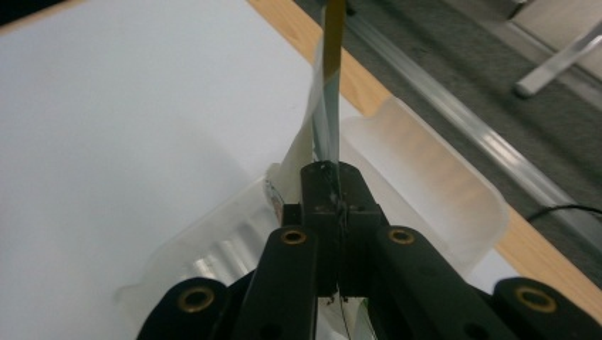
- Camera distance of the tub at (432, 191)?
(a) 0.541 m
(b) 0.959 m
(c) 1.699 m
(d) 0.305 m
- (d)
- How far back from the lens is the spot at (173, 231)?
(a) 0.081 m
(b) 0.536 m
(c) 0.285 m
(d) 0.152 m
- (c)
- Depth estimate for the spot at (98, 208), please.
(a) 0.489 m
(b) 0.824 m
(c) 0.290 m
- (c)
- Straight-line distance, the tub at (432, 191) to the spot at (98, 208)?
(a) 0.213 m
(b) 0.486 m
(c) 0.322 m
- (c)
- Relative to the camera, is the spot at (349, 71) nearer than the spot at (588, 174)?
(a) No
(b) Yes
- (b)
- Tell me how much more distant the spot at (423, 71) is than the spot at (215, 262).
(a) 1.290 m
(b) 0.916 m
- (b)
- Is the spot at (161, 179) less than 0.4 m out from the lens?
(a) No
(b) Yes
- (b)
